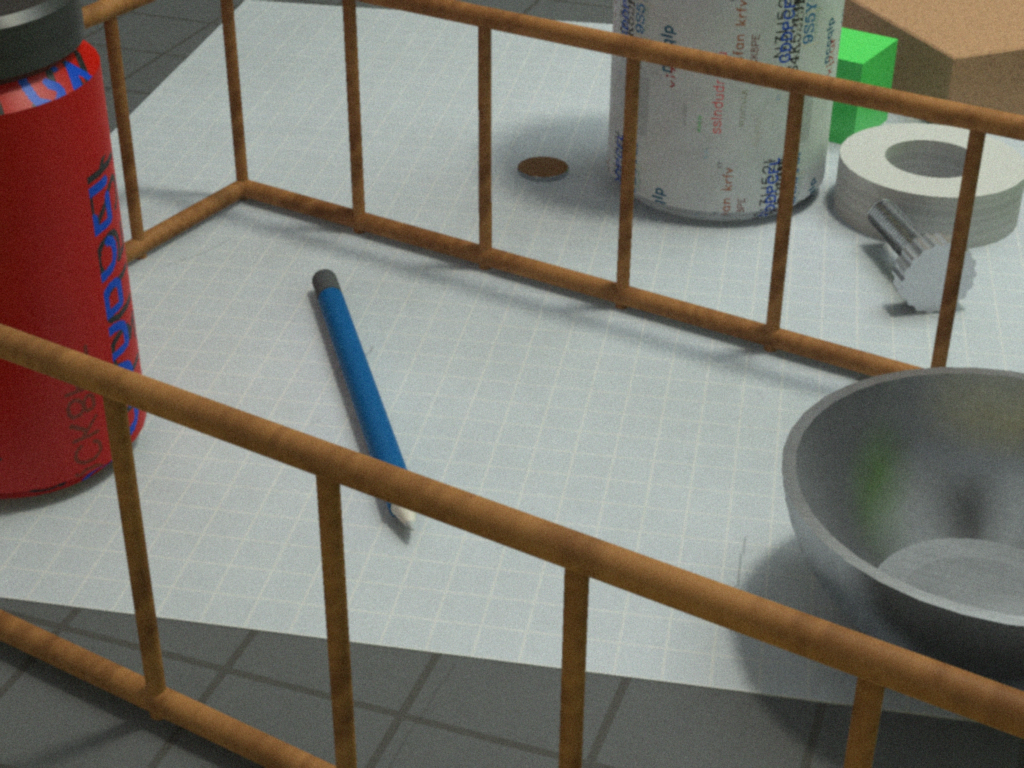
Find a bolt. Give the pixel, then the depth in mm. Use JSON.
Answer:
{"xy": [918, 258], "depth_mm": 485}

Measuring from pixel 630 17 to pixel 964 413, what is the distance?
198mm

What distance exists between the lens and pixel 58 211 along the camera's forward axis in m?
0.374

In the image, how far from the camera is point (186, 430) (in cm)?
43.8

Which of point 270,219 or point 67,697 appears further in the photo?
point 270,219

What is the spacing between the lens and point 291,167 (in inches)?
23.08

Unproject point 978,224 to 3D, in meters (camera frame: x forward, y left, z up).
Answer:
(0.530, -0.153, 0.052)

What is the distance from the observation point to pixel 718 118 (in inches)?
20.67

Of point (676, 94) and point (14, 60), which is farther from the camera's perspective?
point (676, 94)

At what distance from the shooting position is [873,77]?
0.601 m

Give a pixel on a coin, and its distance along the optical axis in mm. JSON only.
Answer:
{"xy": [543, 169], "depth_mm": 581}

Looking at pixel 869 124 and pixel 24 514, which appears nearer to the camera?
pixel 24 514

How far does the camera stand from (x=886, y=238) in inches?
20.29

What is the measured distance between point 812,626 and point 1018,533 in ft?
0.560

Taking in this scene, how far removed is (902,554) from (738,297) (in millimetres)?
138

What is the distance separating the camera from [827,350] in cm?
46.4

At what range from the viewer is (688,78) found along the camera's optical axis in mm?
521

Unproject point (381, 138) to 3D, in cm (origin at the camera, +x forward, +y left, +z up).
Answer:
(60.9, 4.9, 9.3)
